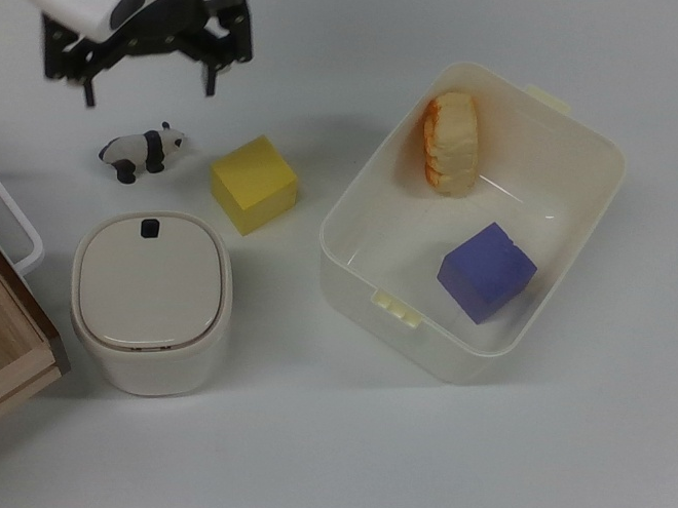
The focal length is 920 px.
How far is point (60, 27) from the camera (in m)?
0.61
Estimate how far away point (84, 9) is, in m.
0.50
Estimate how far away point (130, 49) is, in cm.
62.8
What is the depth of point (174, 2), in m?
0.57
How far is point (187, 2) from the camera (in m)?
0.57
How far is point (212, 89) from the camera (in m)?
0.71
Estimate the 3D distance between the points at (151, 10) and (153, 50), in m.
0.08
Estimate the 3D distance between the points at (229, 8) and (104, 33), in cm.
14.1
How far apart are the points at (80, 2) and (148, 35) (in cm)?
9.1
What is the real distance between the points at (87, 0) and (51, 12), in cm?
2.3
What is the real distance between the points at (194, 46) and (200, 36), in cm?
2.0
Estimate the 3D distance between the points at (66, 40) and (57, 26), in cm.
1.5
